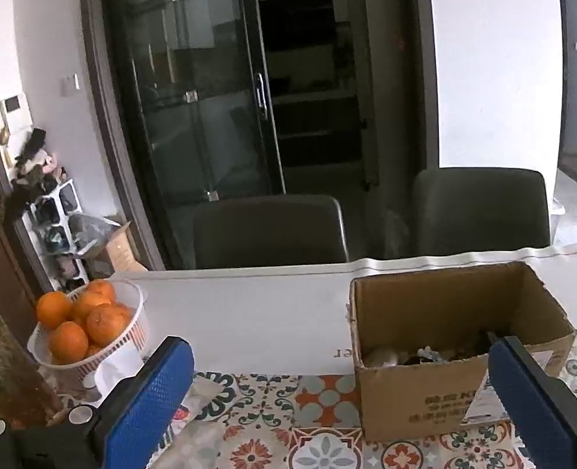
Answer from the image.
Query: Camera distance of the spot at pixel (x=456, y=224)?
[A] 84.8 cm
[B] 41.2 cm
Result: [A]
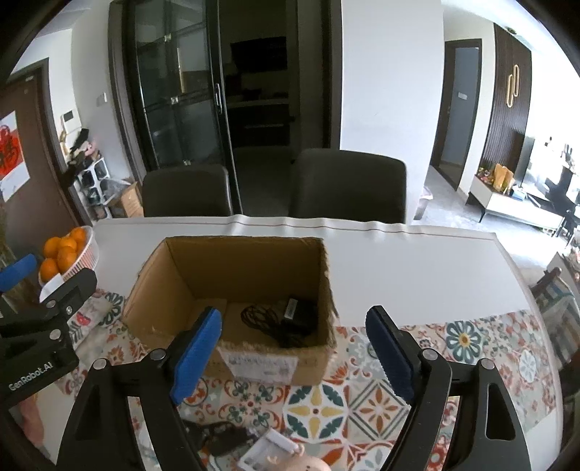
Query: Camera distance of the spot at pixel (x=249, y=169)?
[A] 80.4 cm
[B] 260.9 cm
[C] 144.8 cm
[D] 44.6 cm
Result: [B]
